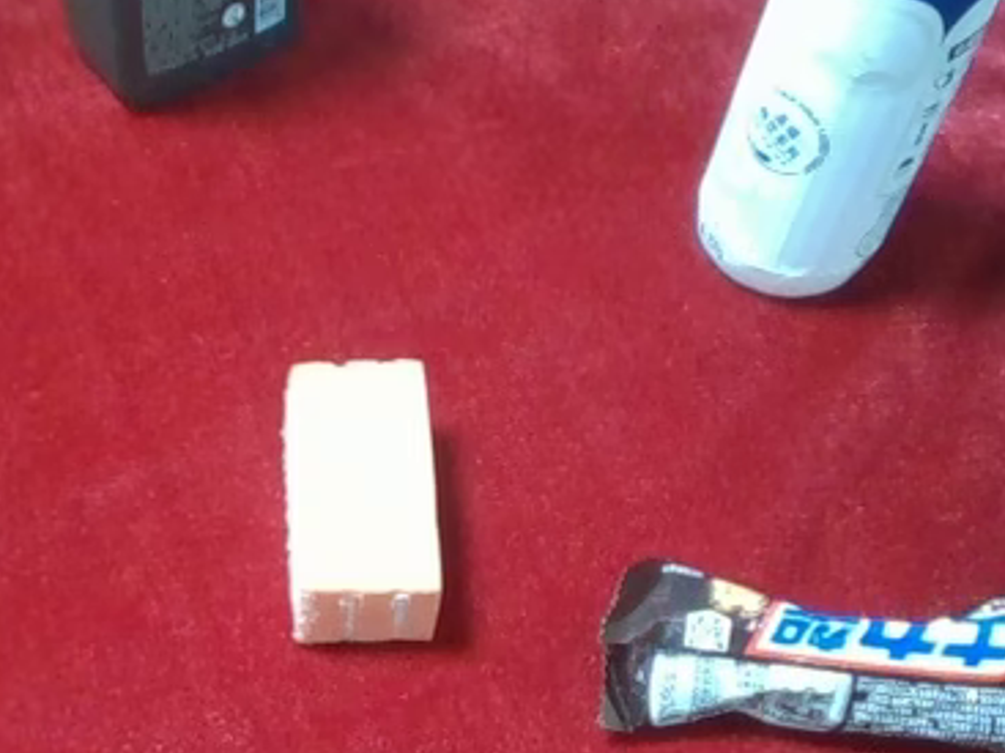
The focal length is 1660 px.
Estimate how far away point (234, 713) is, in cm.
38.9
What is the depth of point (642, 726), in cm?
38.8
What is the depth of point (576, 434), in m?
0.435
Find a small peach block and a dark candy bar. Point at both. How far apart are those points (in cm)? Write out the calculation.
Small peach block: at (360, 499), depth ≈ 39.1 cm
Dark candy bar: at (853, 674), depth ≈ 37.5 cm
Gap in the image plane ≈ 11.6 cm
Depth gap = 39.1 − 37.5 = 1.6 cm
Straight-line distance = √(gap in the image plane² + depth gap²) = √(11.6² + 1.6²) = 11.7 cm
